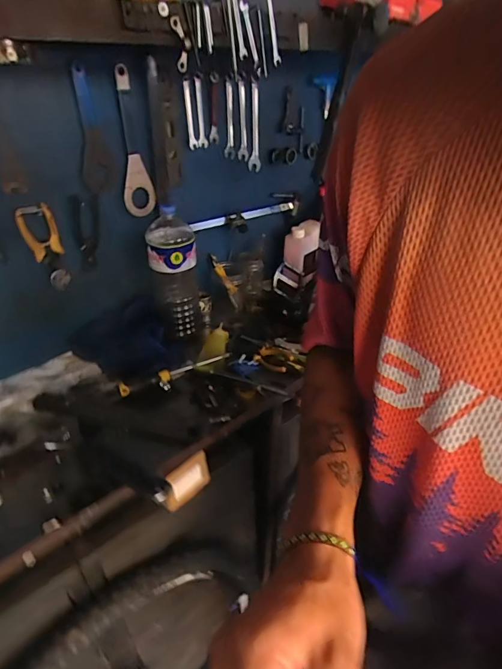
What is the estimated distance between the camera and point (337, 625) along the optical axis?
0.735ft

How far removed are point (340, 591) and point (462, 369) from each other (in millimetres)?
149

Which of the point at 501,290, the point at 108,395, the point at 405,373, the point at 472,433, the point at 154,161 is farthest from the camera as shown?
the point at 154,161

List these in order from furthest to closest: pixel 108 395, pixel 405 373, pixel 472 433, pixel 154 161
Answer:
pixel 154 161 → pixel 108 395 → pixel 405 373 → pixel 472 433

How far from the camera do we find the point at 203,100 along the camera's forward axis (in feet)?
2.974

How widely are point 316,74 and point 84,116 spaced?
2.005ft

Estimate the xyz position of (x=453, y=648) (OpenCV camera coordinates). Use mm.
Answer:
(158, 246, 320)

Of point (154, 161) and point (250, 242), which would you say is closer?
point (154, 161)

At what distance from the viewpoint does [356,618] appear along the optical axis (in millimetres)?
240

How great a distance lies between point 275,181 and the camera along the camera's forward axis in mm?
1123

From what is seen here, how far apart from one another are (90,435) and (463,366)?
63.9 centimetres

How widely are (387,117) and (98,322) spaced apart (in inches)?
32.60

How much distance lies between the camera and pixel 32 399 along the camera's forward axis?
0.801 metres

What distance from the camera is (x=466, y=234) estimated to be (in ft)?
0.716

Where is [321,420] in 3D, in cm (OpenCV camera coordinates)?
(6.4, 7.8, 37.3)

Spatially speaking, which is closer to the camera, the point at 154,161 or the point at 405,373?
the point at 405,373

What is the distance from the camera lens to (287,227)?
47.04 inches

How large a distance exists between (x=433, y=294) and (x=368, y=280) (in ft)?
0.171

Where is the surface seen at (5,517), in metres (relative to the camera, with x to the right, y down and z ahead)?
(-0.363, 0.271, 0.603)

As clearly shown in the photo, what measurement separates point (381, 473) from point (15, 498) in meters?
0.570

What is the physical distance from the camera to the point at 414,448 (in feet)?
0.951

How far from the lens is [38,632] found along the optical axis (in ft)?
2.100
